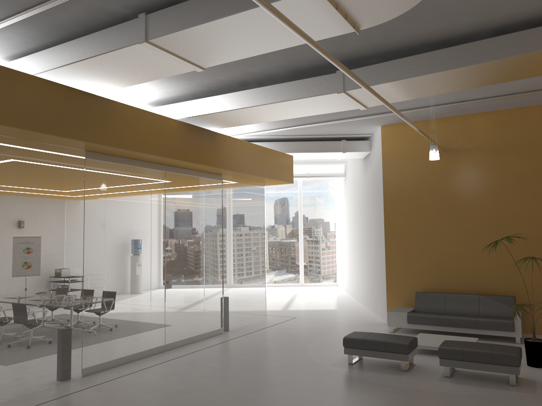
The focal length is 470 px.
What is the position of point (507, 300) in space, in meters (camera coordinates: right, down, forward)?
(4.55, 1.88, 9.02)

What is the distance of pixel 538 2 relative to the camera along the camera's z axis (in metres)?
5.18

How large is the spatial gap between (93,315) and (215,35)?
4463mm

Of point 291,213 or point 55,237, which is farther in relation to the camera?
point 291,213

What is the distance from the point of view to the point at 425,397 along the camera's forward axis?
18.6ft

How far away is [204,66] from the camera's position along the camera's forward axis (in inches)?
232

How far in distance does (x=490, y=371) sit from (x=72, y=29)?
6846 millimetres

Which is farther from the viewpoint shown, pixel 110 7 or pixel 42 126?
pixel 42 126

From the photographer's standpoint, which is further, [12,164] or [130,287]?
[130,287]

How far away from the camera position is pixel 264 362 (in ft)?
24.1

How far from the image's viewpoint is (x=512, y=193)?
943cm

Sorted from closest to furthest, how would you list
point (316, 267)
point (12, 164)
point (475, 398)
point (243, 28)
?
point (243, 28) < point (475, 398) < point (12, 164) < point (316, 267)

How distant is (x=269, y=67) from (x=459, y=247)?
5730mm

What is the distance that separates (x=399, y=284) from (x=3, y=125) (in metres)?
8.26

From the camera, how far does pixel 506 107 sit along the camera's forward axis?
946 centimetres

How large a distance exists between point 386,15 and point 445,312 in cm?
676

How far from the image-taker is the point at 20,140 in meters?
6.10

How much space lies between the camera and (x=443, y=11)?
537 cm

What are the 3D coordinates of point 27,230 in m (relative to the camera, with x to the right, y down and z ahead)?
(-3.17, 0.36, 6.12)

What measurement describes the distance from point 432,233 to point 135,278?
6.27 m

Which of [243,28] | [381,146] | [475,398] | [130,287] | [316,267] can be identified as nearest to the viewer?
[243,28]

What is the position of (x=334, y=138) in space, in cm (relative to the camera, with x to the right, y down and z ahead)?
(165, -167, 1222)

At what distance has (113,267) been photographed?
730 centimetres
